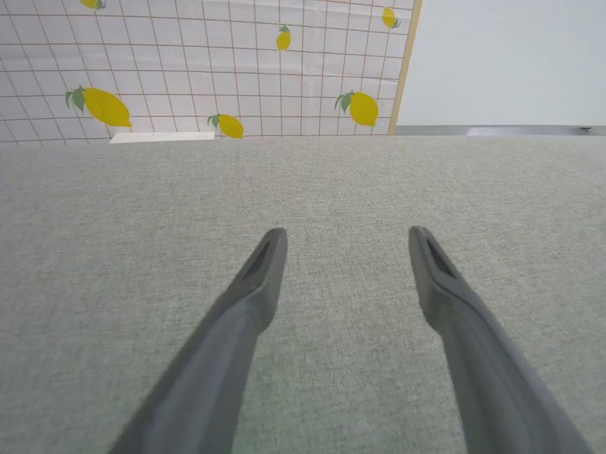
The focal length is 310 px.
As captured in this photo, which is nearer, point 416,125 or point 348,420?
point 348,420

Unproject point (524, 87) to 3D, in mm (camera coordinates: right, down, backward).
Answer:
(767, -486, -976)

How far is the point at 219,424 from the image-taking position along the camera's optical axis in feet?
0.210

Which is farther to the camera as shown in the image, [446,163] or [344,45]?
[344,45]

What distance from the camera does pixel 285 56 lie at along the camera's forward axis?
26.98 inches

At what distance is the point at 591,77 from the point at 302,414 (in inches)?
59.21

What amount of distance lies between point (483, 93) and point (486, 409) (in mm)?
1176

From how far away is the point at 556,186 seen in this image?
0.786ft

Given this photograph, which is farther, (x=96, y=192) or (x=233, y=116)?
(x=233, y=116)

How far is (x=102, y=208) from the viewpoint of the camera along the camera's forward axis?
204 millimetres

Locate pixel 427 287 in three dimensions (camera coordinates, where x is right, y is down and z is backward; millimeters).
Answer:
(41, 20, -99)

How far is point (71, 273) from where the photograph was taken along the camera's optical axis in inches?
6.43

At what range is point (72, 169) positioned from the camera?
24.2cm

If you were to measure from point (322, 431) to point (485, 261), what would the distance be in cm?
12.7

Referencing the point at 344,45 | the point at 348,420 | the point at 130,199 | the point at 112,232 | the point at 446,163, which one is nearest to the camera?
the point at 348,420

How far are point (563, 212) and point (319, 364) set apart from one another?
0.214m

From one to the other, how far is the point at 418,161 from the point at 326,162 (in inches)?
3.29

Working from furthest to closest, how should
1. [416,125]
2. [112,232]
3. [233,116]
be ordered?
1. [416,125]
2. [233,116]
3. [112,232]

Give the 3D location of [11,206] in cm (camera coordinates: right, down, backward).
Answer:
(-18.4, -1.3, -20.6)

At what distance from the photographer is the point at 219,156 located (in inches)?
10.25

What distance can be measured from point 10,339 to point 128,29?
2.246 feet

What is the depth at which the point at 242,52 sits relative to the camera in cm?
67.0

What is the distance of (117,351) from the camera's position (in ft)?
0.437
